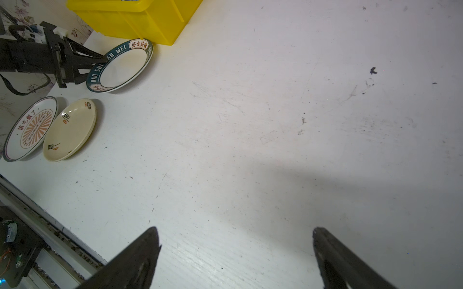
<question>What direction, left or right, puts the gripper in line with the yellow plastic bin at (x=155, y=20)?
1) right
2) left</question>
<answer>2</answer>
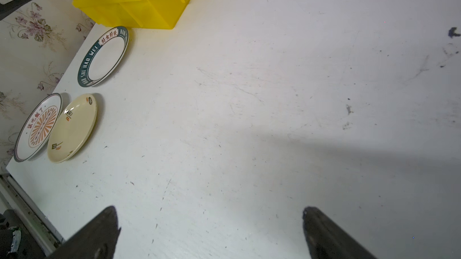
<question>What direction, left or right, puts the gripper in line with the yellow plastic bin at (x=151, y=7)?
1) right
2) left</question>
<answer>2</answer>
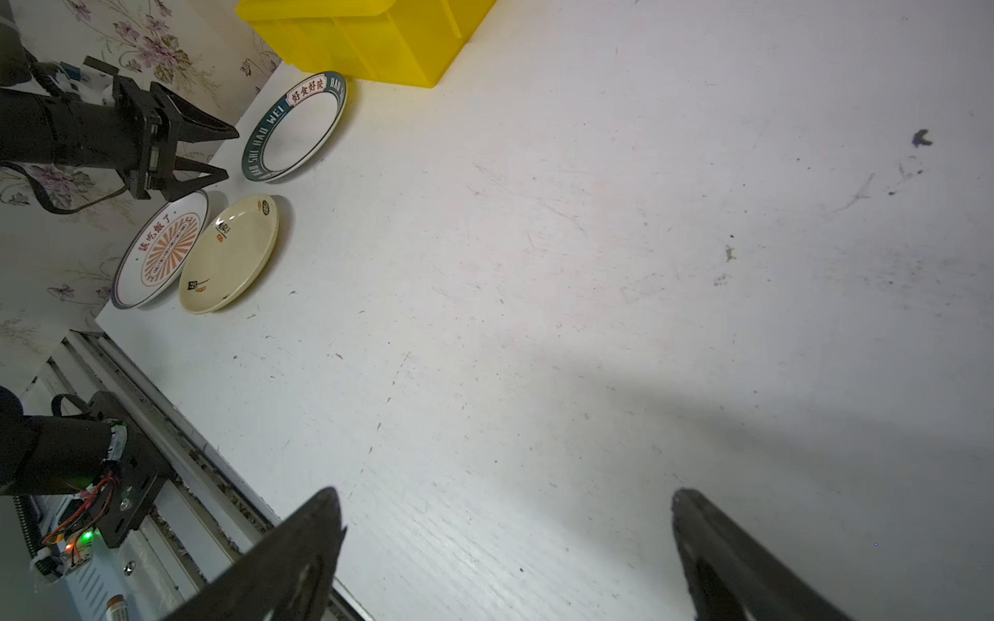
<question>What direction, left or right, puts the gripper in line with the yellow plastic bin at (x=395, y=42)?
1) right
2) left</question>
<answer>2</answer>
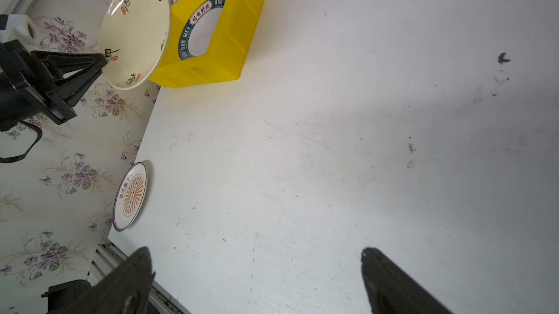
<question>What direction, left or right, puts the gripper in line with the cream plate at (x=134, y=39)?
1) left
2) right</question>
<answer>1</answer>
